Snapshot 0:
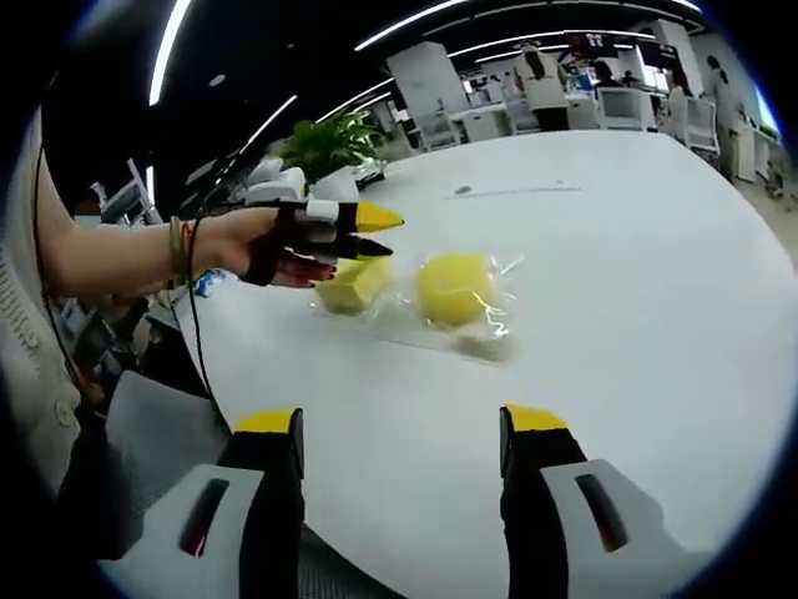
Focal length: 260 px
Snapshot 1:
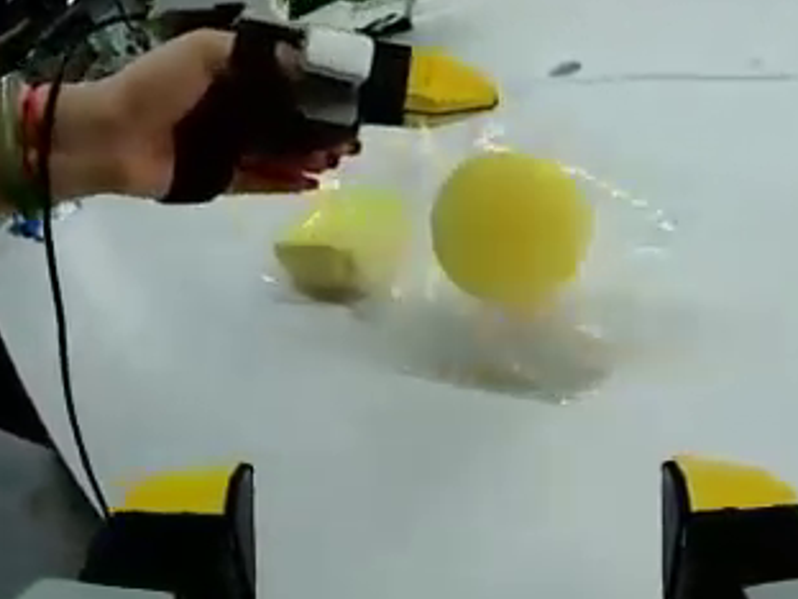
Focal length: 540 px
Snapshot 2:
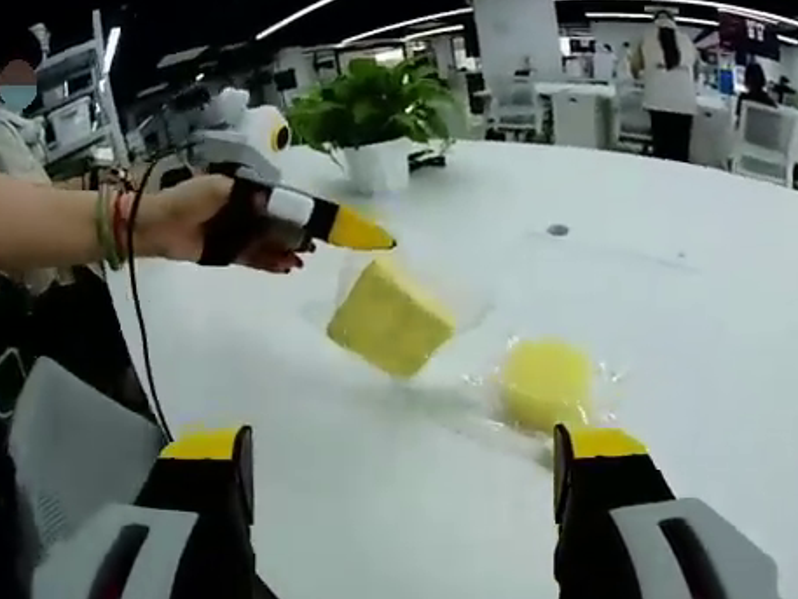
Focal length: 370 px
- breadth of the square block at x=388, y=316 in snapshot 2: 0.087 m
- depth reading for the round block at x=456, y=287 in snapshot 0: 0.244 m
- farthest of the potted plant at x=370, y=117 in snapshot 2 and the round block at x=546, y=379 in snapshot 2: the potted plant
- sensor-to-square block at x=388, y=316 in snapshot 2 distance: 0.294 m
